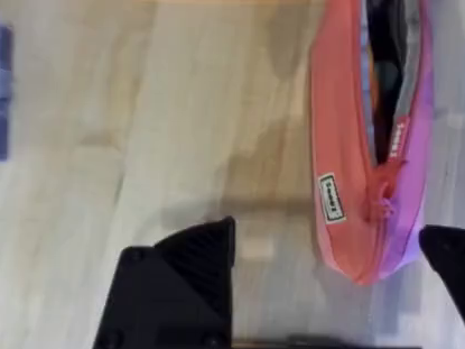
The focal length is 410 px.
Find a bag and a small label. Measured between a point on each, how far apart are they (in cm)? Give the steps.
Bag: at (370, 63), depth ≈ 26.6 cm
Small label: at (333, 209), depth ≈ 29.3 cm
Difference across the image ≈ 9.7 cm
Depth difference = 29.3 - 26.6 = 2.7 cm
Straight-line distance = sqrt(difference across the image^2 + depth difference^2) = sqrt(9.7^2 + 2.7^2) = 10.1 cm
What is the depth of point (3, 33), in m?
0.364
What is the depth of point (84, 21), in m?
0.379
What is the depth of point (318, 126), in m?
0.305
